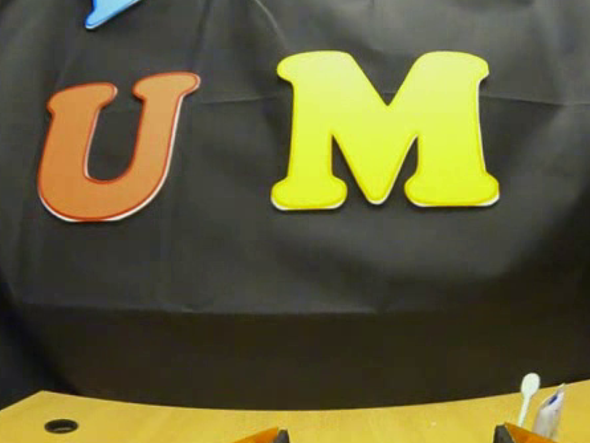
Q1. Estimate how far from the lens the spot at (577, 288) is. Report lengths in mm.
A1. 550 millimeters

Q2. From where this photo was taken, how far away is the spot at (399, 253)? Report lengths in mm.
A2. 580 millimeters

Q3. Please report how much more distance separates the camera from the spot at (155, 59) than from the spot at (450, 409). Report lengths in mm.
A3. 146 millimeters

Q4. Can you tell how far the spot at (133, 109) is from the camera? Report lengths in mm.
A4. 641 millimeters

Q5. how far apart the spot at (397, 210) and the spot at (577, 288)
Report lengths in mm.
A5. 326 millimeters

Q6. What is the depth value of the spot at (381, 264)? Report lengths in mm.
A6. 578 millimeters

